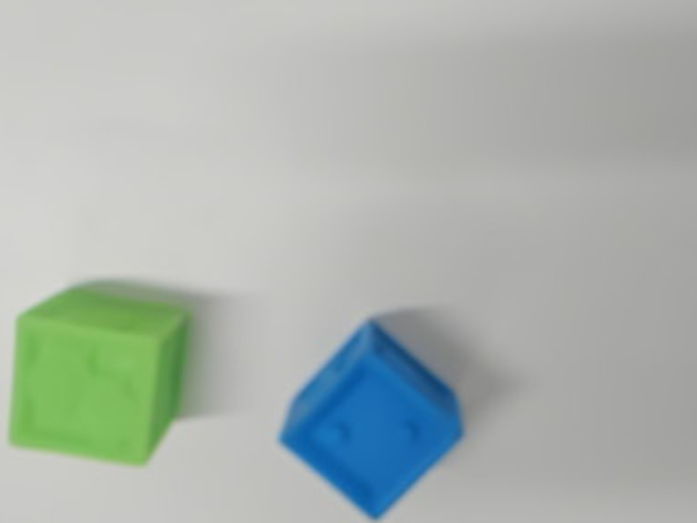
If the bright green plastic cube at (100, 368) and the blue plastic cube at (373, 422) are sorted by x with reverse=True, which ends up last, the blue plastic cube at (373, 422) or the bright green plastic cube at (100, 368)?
The bright green plastic cube.

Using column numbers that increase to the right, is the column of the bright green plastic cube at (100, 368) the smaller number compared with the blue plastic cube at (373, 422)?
Yes.

